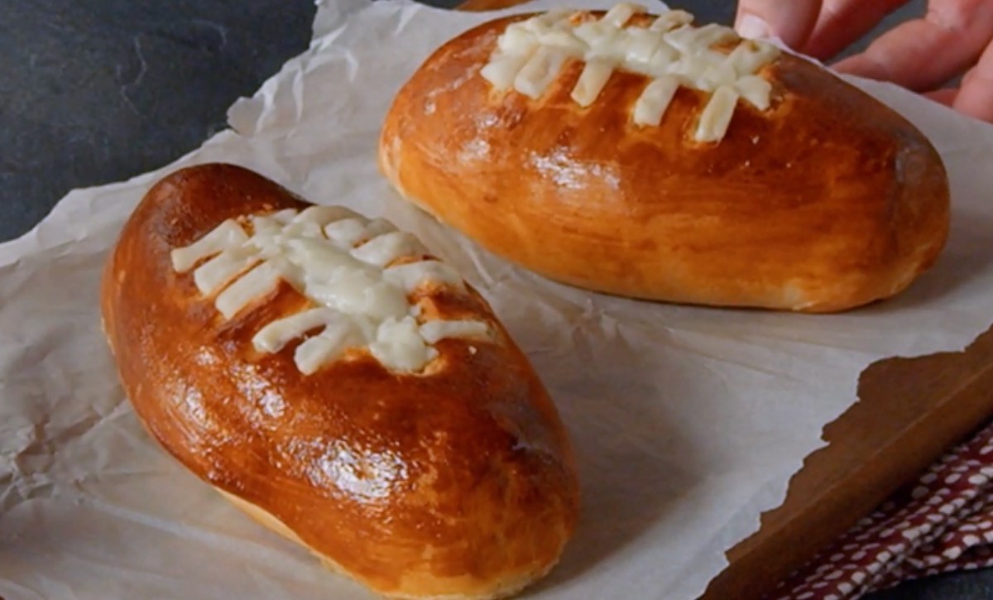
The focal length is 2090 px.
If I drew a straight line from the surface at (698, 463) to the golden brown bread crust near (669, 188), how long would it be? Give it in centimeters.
8.9
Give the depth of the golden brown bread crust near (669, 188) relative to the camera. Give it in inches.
24.3
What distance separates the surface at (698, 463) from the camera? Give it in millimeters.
575
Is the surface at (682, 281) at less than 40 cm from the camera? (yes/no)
No
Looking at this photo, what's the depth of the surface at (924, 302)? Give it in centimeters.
63.0
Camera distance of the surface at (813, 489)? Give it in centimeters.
57.1
